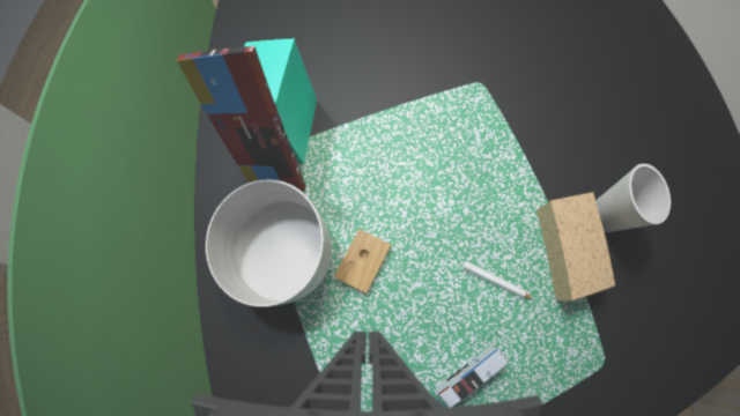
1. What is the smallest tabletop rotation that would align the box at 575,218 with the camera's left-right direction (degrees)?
81
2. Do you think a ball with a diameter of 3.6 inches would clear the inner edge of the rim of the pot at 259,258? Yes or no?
Yes
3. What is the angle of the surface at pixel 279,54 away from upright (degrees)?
90
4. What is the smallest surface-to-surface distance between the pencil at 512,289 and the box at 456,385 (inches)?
2.6
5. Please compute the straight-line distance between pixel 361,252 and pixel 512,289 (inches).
7.3
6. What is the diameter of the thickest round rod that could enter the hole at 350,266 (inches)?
0.5
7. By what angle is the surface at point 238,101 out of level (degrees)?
77
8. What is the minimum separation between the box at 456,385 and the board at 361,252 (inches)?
5.5
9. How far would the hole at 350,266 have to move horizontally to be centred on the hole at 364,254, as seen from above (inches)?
0.8
